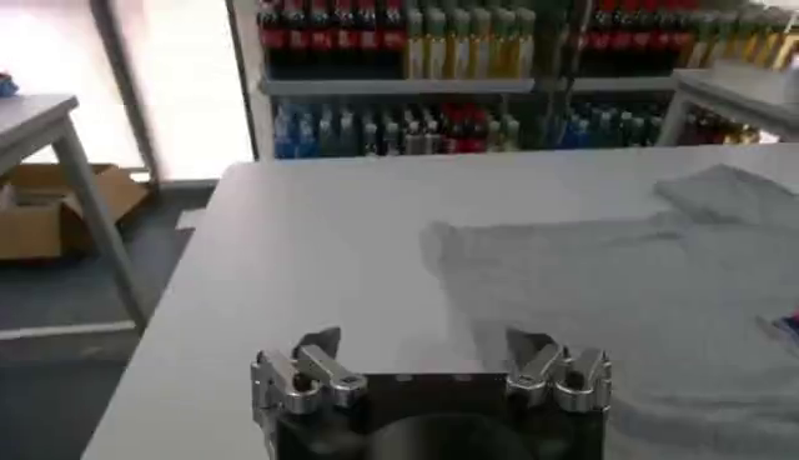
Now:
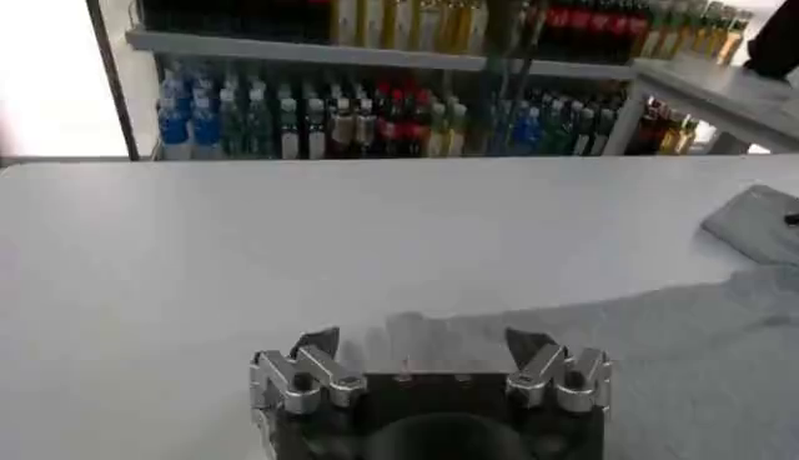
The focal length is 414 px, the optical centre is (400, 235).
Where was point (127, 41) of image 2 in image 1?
[258, 89]
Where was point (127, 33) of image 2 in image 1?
[258, 83]
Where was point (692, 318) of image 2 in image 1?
[616, 234]
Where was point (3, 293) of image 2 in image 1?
[248, 214]
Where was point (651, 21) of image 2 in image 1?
[696, 34]
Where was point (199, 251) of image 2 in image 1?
[330, 200]
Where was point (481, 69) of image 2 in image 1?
[529, 90]
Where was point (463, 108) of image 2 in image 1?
[517, 123]
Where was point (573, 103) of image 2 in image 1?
[622, 113]
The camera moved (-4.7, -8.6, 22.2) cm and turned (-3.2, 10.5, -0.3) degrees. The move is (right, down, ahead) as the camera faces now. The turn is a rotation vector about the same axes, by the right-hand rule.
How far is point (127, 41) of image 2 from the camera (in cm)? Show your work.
Same point in image 1: (258, 89)
Lens distortion: small
With the camera's turn undone = (258, 89) rotated by (3.2, -10.5, 0.3) degrees = (163, 47)
Shift in x = 163 - 127 = 36 px
Pixels from centre = 163 - 400 = -237 px
Depth = (focal length * move right - pixels from centre * move ahead) / shift = (414 * (-4.7) - (-237) * 22.2) / 36 = (-1945.8 - (-5261.4)) / 36 = 3315.6 / 36 = 92.1 cm
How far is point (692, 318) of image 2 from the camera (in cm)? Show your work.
Same point in image 1: (616, 234)
Lens distortion: small
With the camera's turn undone = (616, 234) rotated by (3.2, -10.5, 0.3) degrees = (527, 213)
Shift in x = 527 - 692 = -165 px
Pixels from centre = 527 - 400 = 127 px
Depth = (focal length * move right - pixels from centre * move ahead) / shift = (414 * (-4.7) - 127 * 22.2) / (-165) = (-1945.8 - 2819.4) / (-165) = -4765.2 / (-165) = 28.9 cm
